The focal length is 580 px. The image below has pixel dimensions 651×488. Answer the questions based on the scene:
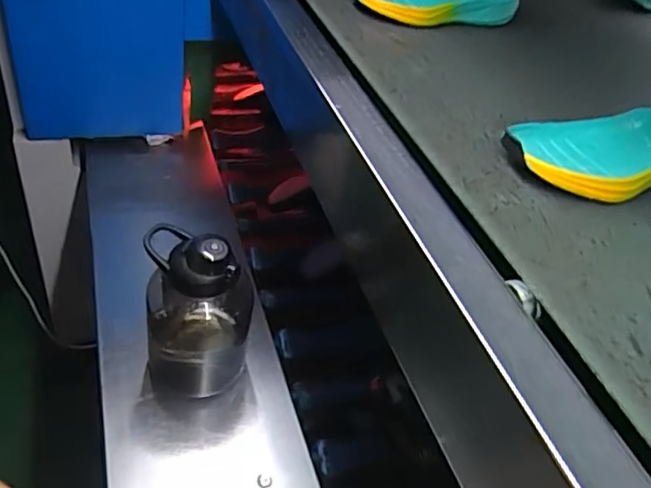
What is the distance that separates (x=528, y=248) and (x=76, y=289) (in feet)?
4.054

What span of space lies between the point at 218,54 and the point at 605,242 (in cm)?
86.5

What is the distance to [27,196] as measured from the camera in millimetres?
1220

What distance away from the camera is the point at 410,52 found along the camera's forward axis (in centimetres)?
61.9

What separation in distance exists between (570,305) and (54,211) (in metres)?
1.159

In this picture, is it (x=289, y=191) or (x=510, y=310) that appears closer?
(x=510, y=310)

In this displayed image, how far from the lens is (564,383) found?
32.2cm

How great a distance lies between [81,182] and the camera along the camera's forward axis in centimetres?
119.4

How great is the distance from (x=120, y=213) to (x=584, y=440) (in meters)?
0.884

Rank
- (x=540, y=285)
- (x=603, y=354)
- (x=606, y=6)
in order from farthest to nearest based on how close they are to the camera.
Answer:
(x=606, y=6)
(x=540, y=285)
(x=603, y=354)

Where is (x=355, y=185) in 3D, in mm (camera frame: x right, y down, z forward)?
(53, -105, 1053)

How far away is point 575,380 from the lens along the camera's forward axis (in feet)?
1.069

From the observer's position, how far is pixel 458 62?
62.6 cm

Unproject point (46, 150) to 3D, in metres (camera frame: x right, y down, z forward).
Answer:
(-0.552, -0.185, 1.120)

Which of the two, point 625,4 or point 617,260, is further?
point 625,4

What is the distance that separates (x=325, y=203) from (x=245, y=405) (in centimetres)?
46.7

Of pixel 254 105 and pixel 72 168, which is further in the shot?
pixel 254 105

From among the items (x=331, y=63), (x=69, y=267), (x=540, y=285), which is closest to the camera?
(x=540, y=285)

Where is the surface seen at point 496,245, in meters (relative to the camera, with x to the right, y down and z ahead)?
(0.117, 0.001, 0.409)

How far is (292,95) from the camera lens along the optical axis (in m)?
0.747

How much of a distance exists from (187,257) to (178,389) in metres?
0.201

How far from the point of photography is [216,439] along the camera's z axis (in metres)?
0.722

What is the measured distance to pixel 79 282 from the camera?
1376 mm
